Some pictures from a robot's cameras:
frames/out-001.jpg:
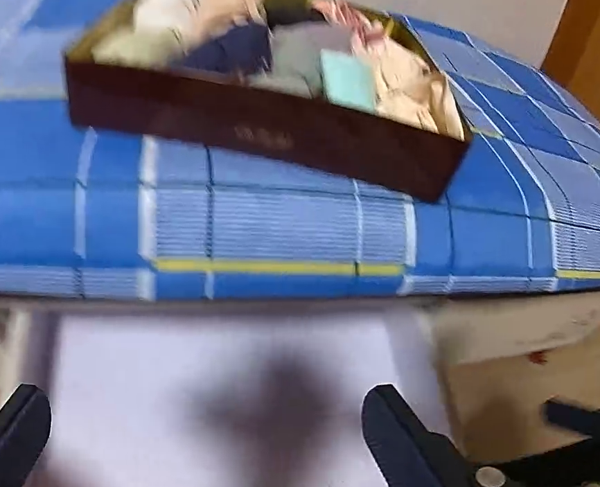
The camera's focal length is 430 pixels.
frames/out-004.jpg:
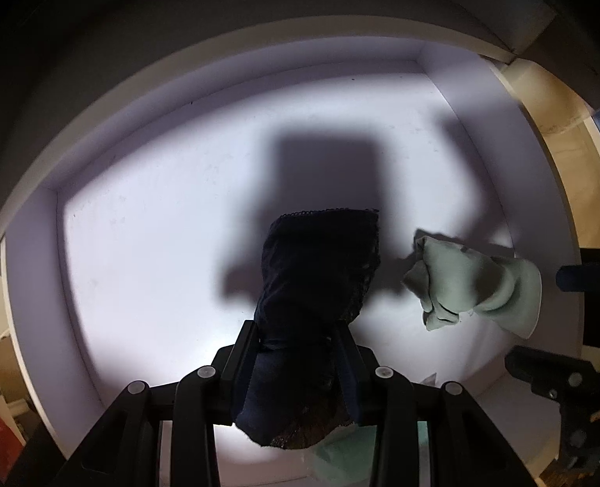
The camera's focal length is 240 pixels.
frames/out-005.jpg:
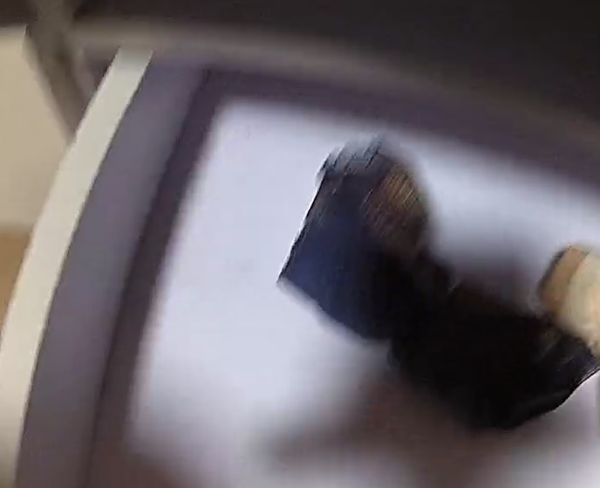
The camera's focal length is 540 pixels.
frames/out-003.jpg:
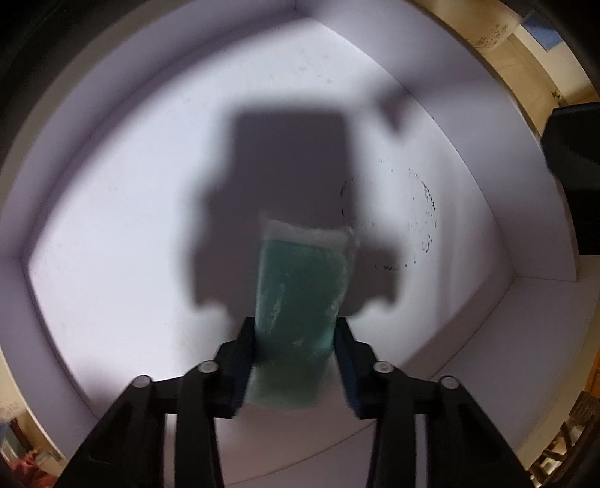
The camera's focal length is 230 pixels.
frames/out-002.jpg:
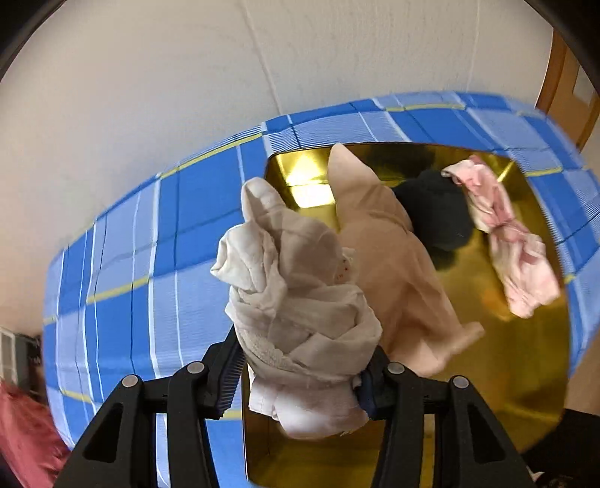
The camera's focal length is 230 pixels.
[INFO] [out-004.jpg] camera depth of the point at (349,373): 7.5 cm.
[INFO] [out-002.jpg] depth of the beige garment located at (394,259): 13.9 cm.
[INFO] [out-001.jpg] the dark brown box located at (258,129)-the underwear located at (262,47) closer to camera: The dark brown box.
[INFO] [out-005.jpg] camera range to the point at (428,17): 20.5 cm.
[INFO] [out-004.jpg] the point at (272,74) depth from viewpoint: 20.0 cm.
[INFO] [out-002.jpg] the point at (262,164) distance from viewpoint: 27.0 cm.
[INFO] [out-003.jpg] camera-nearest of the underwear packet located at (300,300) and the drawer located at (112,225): The underwear packet.
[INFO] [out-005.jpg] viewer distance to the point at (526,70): 19.6 cm.
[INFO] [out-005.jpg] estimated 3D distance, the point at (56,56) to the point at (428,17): 15.4 cm.
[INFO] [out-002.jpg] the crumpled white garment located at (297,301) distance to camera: 8.1 cm.
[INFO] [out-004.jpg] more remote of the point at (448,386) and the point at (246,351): The point at (246,351).
